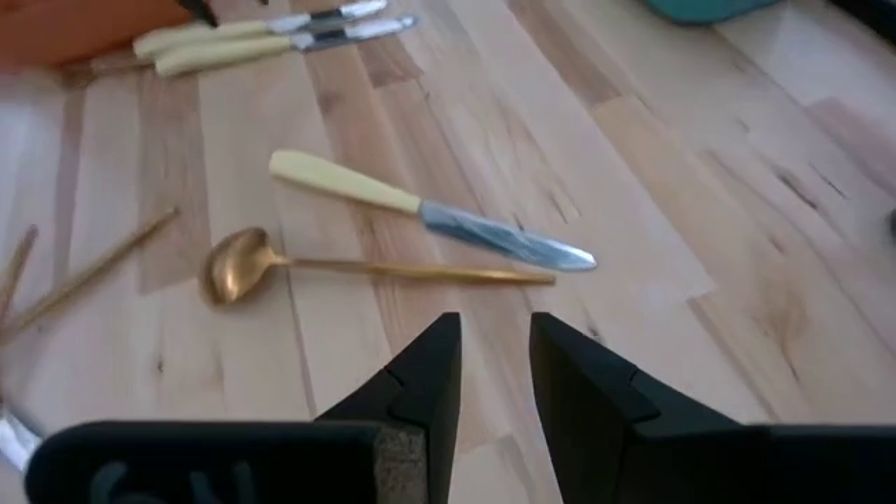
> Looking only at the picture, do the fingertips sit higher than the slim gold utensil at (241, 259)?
no
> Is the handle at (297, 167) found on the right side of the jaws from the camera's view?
no
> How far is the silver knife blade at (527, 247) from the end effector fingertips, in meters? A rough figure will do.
approximately 0.16 m
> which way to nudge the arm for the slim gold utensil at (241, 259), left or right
left
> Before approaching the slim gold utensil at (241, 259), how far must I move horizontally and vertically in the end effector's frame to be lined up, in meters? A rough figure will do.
left 0.13 m, down 0.04 m
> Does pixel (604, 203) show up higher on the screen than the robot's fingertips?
yes
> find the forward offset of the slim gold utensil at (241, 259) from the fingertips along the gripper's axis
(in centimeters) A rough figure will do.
approximately 14 cm
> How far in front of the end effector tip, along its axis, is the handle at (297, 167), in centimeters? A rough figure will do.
approximately 20 cm
